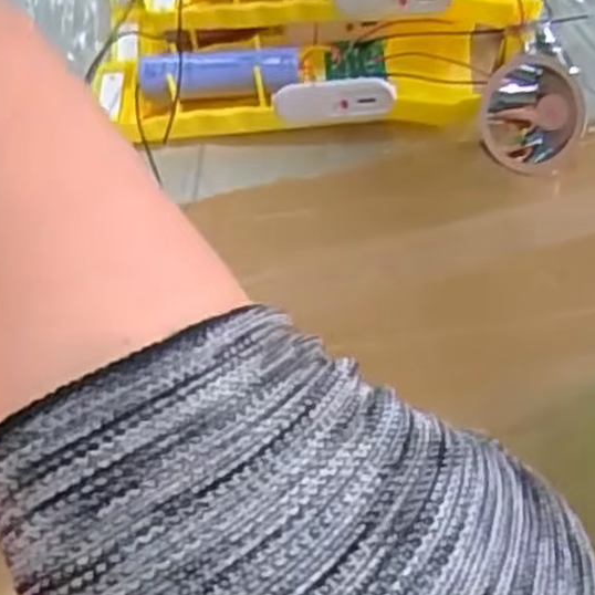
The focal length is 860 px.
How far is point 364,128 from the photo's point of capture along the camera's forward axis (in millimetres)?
369

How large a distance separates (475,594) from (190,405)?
0.05 m

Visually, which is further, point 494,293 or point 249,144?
point 249,144

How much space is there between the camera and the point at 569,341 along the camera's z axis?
0.952 feet

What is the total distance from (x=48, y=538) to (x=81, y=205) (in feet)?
0.26

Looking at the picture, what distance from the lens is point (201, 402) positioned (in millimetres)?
135

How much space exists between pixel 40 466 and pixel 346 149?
0.26 meters

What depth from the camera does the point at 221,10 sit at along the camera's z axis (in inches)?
14.46

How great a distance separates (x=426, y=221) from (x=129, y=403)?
0.21 metres

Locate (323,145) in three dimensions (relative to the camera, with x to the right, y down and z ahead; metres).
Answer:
(0.012, -0.064, 0.372)

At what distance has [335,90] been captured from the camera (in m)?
0.35

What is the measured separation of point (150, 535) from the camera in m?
0.12

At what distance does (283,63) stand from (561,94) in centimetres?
11.4

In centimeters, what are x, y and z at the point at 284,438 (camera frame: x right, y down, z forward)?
(-0.2, 2.2, 13.5)

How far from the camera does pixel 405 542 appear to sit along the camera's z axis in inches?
4.96

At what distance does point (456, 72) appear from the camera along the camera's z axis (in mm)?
358

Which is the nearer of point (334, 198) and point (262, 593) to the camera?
point (262, 593)

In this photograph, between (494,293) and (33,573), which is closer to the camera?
(33,573)

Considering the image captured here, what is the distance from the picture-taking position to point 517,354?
11.31 inches

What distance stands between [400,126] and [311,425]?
251 millimetres

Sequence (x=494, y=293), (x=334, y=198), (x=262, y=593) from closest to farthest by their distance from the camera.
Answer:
(x=262, y=593), (x=494, y=293), (x=334, y=198)

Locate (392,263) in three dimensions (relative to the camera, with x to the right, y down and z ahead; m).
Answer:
(0.035, -0.012, 0.315)

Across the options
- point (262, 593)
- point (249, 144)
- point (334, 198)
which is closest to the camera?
point (262, 593)
